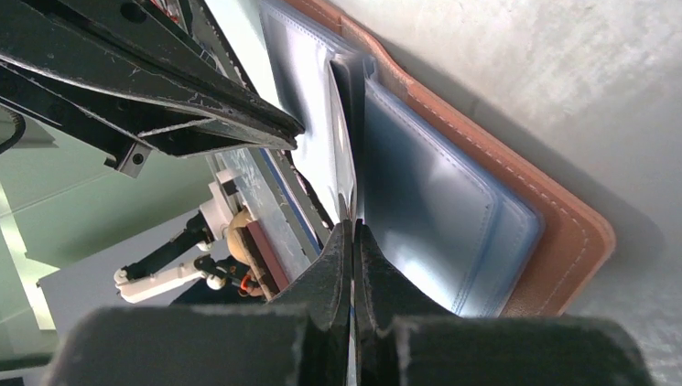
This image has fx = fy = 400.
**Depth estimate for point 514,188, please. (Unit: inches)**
The depth is 3.2 inches.

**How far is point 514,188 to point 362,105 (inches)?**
About 2.2 inches, straight-line.

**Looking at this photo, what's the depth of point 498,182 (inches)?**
3.3 inches.

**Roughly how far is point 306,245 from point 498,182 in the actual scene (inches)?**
Roughly 11.3 inches in a straight line.

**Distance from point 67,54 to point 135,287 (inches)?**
Roughly 40.2 inches.

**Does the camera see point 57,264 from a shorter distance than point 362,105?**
Nope.

